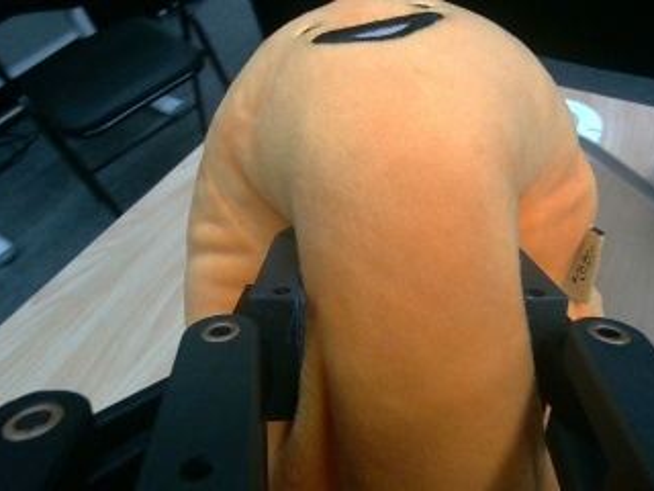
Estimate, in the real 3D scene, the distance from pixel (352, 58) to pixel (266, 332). That's roughly 54 mm.
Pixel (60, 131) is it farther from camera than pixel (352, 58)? yes
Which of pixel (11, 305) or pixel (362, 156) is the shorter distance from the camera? Pixel (362, 156) is the nearer one.
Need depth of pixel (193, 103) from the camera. Depth: 1659 mm.
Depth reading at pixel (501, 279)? 73 mm from the camera.
